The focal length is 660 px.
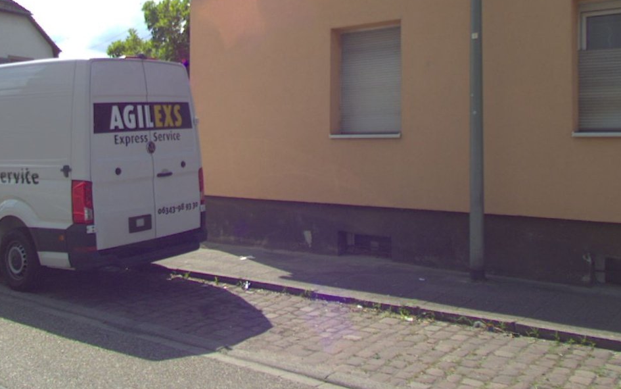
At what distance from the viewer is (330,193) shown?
9.11 meters

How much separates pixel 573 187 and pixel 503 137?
2.89 ft

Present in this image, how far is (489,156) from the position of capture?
306 inches

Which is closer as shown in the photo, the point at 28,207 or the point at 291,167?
the point at 28,207

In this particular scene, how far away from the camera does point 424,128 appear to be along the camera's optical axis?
8.35 metres

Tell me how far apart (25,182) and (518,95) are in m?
5.54

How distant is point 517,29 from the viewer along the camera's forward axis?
7735 mm

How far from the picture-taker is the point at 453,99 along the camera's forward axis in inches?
320

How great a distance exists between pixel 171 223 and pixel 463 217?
348 centimetres

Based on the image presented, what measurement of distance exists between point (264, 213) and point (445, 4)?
12.3 ft

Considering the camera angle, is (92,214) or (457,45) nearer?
(92,214)

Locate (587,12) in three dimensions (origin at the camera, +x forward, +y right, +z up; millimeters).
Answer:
(7663, 3009, 1961)

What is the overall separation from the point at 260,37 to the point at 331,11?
3.97 ft

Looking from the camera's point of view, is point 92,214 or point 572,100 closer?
point 92,214

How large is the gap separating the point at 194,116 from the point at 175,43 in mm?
8282

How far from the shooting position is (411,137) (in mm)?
8456

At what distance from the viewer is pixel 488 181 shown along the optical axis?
306 inches

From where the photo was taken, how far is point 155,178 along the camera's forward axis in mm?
7051

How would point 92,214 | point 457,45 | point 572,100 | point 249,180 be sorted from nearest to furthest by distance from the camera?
1. point 92,214
2. point 572,100
3. point 457,45
4. point 249,180

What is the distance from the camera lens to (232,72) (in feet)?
32.4

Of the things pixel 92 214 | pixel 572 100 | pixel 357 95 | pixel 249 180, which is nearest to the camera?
pixel 92 214

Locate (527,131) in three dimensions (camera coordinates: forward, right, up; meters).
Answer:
(7.74, 2.36, 0.70)

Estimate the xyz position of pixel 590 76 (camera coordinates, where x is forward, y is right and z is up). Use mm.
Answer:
(7632, 3001, 1264)
